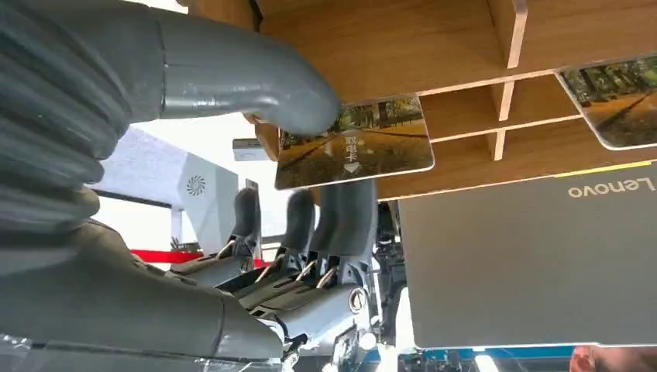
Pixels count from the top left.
How much distance separates the camera from the surface at 483,335?
Answer: 261 millimeters
Looking at this photo, what's the depth of the surface at 538,170?
Answer: 162 millimeters
closer to camera: the surface at 209,171 or the surface at 591,84?
Answer: the surface at 591,84
The surface at 215,229 vs the surface at 553,322: is the first one nearer the camera? Return a boolean.
Answer: false
How far does the camera sit from the surface at 483,77?
Answer: 126 millimeters
Calculate the distance from the surface at 215,229 to the surface at 209,171.
Answer: 255 millimeters
